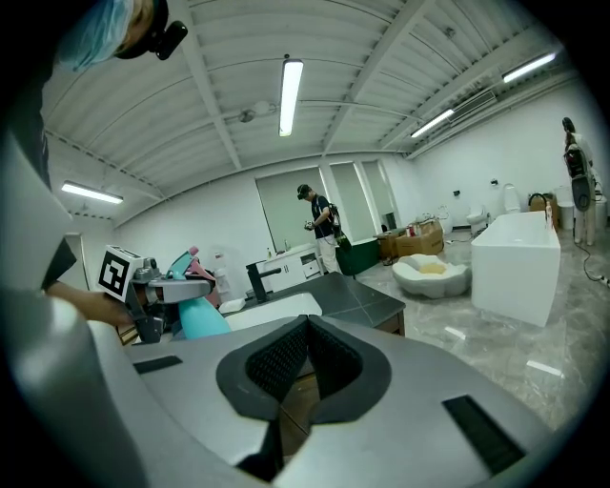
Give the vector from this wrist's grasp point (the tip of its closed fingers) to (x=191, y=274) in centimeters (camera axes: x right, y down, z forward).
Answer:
(-19.9, 0.0, 10.7)

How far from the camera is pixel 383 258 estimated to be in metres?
2.942

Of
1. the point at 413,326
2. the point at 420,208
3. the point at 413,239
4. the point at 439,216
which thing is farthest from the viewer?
the point at 420,208

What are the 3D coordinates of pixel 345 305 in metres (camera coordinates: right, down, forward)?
(0.120, 0.191, 0.421)

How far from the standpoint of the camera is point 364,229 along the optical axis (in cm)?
349.4

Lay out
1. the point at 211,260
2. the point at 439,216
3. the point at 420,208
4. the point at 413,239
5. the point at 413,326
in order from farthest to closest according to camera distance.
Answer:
the point at 420,208 > the point at 439,216 > the point at 211,260 > the point at 413,239 > the point at 413,326

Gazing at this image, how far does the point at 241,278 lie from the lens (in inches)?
110.33

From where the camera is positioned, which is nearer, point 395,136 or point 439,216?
point 395,136

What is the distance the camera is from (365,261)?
2781mm

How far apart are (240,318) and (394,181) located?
15.319ft

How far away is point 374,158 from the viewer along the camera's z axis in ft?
11.608

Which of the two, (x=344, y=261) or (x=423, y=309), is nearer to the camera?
(x=423, y=309)

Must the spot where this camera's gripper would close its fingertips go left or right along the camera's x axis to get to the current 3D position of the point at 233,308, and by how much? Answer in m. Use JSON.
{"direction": "left", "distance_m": 0.336}

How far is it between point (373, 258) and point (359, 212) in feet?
4.186

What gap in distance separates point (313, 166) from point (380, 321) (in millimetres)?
3554

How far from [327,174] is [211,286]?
11.674ft

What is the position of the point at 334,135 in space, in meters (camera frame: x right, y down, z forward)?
(0.536, -2.146, 2.438)

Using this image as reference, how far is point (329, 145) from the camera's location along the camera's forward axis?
2.748 meters

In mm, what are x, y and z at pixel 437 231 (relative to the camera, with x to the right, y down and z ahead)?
(2425, -240, 2125)

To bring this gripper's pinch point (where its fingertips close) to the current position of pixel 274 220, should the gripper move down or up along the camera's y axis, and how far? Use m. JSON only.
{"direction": "up", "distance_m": 0.565}

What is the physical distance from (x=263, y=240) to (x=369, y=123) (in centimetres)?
341.2

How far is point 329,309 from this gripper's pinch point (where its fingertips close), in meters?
0.364

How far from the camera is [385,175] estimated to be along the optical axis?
3613 millimetres

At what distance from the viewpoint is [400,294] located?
5.088 feet

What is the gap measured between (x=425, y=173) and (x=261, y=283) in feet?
17.331

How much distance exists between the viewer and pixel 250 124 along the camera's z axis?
179.8cm
